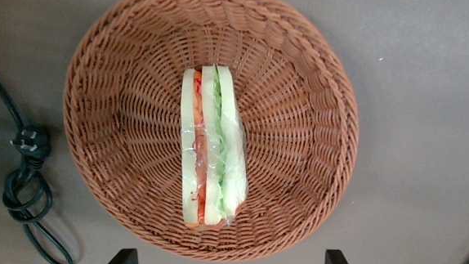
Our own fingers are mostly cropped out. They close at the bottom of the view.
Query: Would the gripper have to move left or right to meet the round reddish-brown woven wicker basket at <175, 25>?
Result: Left
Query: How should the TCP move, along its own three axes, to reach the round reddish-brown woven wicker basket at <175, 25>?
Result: 6.7 cm to the left / 14.9 cm up / 16.9 cm forward
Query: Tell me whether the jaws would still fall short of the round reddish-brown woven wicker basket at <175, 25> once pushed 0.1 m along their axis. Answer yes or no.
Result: Yes
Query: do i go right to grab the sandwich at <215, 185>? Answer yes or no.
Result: No
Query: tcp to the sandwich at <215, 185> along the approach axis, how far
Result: 10.5 cm
